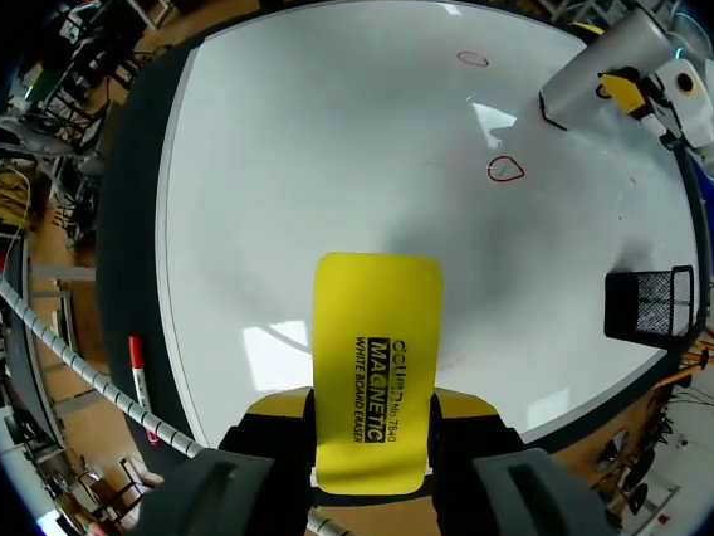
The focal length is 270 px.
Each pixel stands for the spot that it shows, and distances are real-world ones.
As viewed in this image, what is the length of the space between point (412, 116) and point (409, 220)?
10.3 centimetres

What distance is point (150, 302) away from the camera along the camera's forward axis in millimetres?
218

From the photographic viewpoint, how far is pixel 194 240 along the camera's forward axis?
215 mm

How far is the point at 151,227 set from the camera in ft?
0.727

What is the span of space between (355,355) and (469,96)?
266mm

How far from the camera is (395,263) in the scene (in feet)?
0.307

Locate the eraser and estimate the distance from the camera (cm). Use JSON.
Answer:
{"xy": [376, 370], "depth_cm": 8.8}

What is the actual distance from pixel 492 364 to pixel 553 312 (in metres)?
0.079

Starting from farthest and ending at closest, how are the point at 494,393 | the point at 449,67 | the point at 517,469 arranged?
the point at 449,67
the point at 494,393
the point at 517,469

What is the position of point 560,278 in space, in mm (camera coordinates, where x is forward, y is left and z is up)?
(196, -190, -8)

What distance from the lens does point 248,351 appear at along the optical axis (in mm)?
206

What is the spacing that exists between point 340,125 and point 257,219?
4.38 inches

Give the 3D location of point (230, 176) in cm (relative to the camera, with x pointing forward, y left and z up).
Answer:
(21.7, 11.8, 8.5)

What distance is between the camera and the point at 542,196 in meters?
0.202

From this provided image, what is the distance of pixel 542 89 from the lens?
0.659 ft

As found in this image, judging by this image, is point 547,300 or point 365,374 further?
point 547,300

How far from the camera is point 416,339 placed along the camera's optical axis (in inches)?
3.52

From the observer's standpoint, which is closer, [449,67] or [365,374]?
[365,374]
